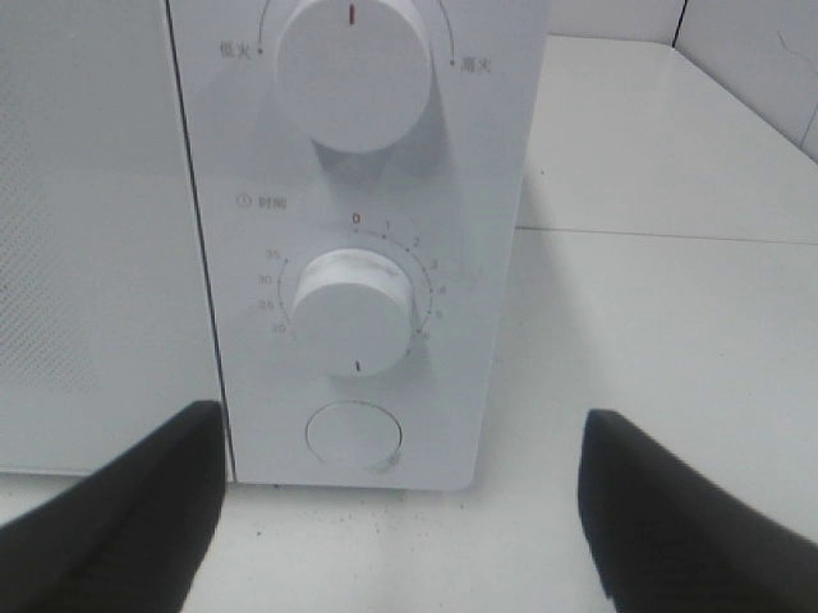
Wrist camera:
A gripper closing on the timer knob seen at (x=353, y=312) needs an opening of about three centimetres.
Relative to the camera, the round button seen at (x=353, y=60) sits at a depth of fifteen centimetres.
